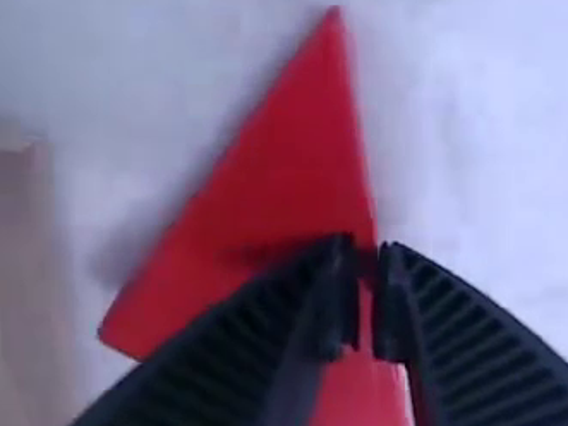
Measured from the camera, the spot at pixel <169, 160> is 12.7 cm away.
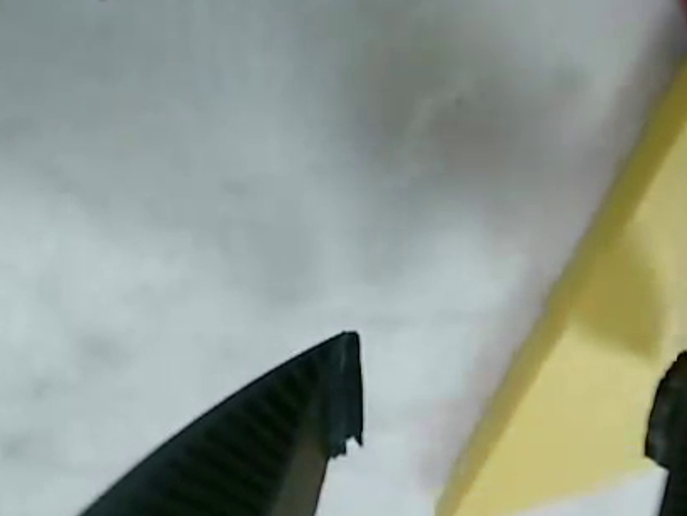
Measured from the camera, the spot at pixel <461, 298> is 14.4 cm away.
